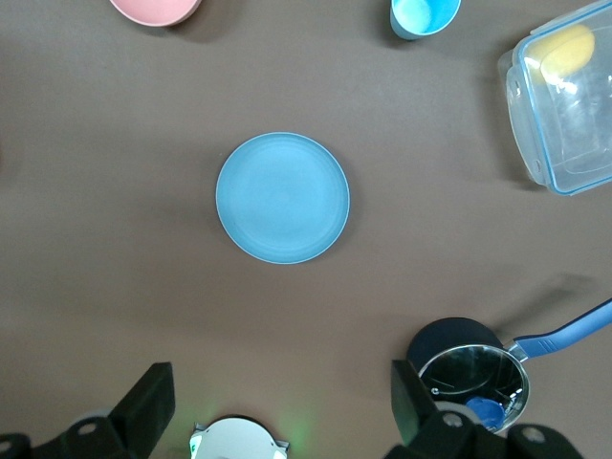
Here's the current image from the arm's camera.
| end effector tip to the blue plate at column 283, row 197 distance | 42.4 centimeters. |
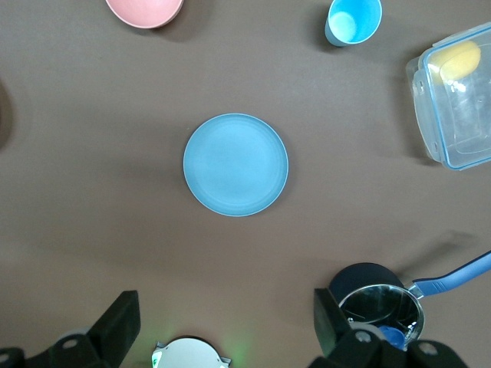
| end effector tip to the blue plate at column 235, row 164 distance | 43.3 centimeters. |
